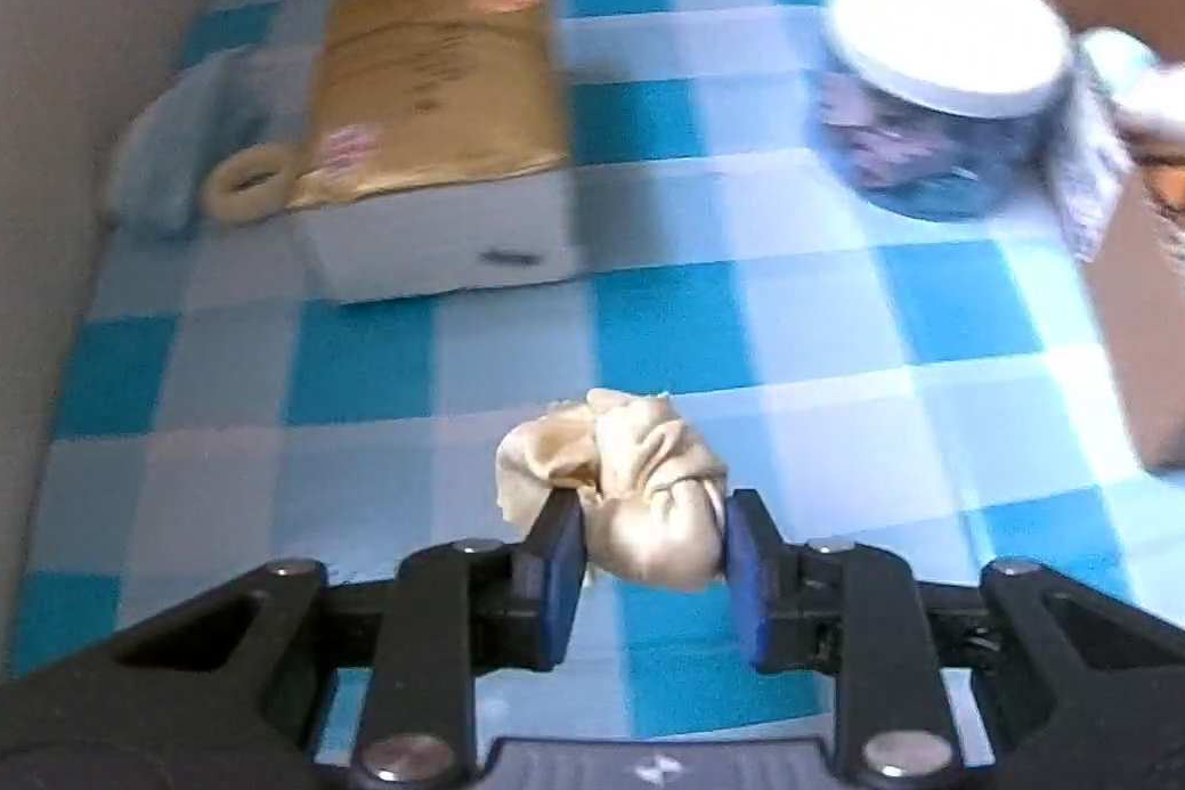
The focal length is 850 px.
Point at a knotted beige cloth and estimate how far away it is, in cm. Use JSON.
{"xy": [640, 488], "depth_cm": 15.2}
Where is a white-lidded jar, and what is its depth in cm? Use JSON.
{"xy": [948, 43], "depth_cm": 30.2}
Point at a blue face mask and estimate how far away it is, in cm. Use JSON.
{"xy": [161, 157], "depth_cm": 33.1}
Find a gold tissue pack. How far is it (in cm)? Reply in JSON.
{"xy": [429, 100], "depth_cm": 29.0}
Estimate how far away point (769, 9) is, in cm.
43.4
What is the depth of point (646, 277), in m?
0.322
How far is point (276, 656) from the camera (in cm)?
7.1
